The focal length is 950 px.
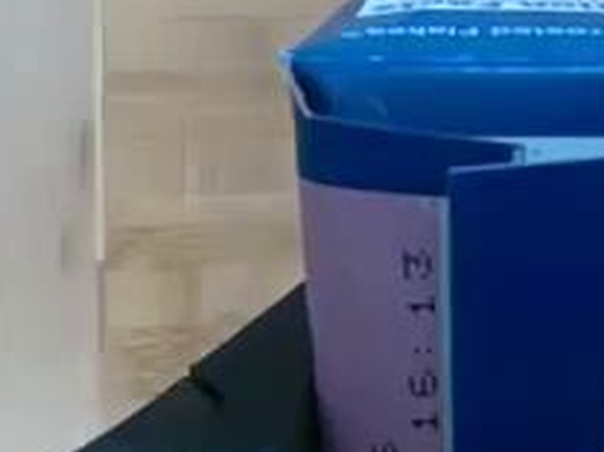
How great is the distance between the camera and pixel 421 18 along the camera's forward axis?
74 millimetres

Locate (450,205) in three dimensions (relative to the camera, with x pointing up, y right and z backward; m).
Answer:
(0.001, 0.010, -0.062)

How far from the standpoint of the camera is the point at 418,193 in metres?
0.063

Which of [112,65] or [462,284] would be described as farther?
[112,65]

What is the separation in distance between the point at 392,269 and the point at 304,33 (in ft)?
0.488

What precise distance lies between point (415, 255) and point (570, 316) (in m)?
0.011

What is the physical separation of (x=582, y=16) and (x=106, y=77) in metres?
0.147

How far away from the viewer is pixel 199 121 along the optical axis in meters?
0.207

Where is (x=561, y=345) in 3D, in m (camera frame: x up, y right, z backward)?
(-0.008, 0.018, -0.063)

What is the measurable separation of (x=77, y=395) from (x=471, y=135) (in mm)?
332

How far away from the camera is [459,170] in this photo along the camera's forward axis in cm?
6.1

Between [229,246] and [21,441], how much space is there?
0.653ft

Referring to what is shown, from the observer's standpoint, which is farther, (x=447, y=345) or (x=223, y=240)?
(x=223, y=240)

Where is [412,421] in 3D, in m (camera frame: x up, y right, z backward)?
(-0.014, 0.008, -0.068)

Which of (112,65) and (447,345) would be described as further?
(112,65)

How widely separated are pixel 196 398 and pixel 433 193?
0.080ft

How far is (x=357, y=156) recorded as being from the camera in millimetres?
65

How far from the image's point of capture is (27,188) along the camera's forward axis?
368mm

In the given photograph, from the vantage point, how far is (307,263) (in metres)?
0.072

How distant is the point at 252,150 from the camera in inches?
8.18

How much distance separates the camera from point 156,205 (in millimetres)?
207
